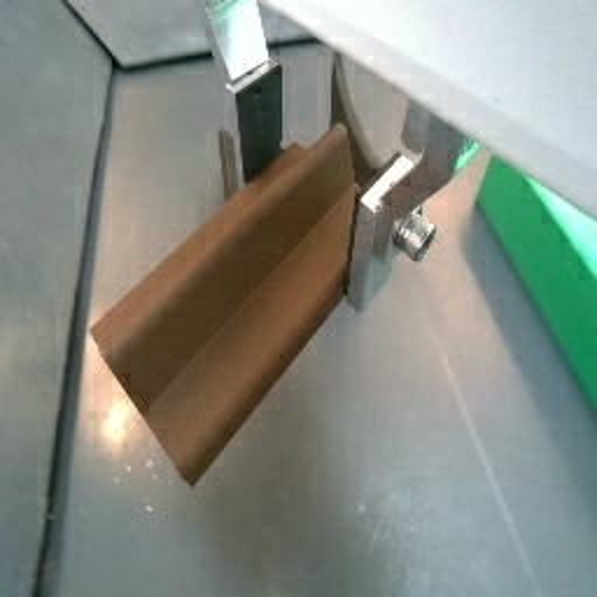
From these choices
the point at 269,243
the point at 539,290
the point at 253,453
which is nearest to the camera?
the point at 269,243

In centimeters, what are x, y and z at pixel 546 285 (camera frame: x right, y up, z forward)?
(17.6, 0.7, 24.8)

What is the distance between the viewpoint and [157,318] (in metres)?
0.114

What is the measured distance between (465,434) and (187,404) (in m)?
0.176

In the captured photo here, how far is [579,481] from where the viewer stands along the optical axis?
20.6cm

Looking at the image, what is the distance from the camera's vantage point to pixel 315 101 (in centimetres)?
39.2

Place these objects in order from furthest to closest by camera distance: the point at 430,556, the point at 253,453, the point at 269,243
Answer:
1. the point at 253,453
2. the point at 430,556
3. the point at 269,243

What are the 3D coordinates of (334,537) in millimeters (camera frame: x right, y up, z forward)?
(23, -97, 196)

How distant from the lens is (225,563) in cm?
19.2

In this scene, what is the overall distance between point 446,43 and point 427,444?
0.193 metres

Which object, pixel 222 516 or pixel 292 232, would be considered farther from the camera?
pixel 222 516

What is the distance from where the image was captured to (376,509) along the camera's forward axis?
202 millimetres

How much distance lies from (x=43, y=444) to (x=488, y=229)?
337 mm

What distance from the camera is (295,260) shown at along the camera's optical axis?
14.6 cm

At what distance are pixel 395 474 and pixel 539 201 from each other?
17.0cm

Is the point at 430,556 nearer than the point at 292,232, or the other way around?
the point at 292,232

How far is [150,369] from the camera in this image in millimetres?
116

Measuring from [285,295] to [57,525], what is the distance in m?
0.175

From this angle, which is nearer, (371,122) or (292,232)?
(292,232)

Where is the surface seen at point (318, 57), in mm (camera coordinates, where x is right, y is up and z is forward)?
(32, 218, 436)

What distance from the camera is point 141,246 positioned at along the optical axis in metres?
0.301

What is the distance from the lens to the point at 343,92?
28.7 cm

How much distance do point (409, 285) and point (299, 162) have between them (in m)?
0.156
